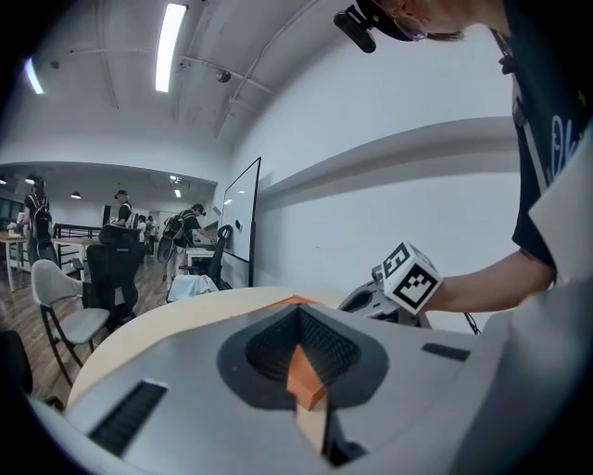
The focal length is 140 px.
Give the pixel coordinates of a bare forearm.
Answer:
[472,282]

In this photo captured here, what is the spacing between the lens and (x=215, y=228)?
4.124 m

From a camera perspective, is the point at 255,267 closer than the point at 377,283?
No

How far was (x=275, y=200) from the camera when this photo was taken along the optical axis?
140.5 cm

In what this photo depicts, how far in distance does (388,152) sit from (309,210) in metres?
0.637

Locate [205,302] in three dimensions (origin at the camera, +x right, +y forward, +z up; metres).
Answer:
(-0.399, 0.511, -0.287)

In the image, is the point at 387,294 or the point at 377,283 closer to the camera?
the point at 387,294

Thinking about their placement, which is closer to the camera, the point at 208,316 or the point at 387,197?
the point at 208,316

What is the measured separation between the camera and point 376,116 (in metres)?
0.496

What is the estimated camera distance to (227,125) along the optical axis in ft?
6.988

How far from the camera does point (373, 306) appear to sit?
192 mm

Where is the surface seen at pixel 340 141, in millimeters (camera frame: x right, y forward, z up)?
(237, 658, 522)

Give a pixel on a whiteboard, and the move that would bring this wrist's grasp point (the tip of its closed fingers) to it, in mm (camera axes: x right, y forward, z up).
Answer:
(239, 224), offset (-549, 1146, 175)

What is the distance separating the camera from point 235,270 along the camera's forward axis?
2.231m

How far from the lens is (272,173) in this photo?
118.5 centimetres

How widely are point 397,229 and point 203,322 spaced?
0.874 m

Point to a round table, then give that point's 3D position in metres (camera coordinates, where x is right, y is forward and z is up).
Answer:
(185,314), at (-0.406, 0.391, -0.285)

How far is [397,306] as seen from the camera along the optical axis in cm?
15.4

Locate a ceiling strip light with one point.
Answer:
[172, 32]

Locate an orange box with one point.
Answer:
(294, 300)

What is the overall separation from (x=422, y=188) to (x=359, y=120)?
46.4 cm

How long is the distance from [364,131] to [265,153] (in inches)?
43.98
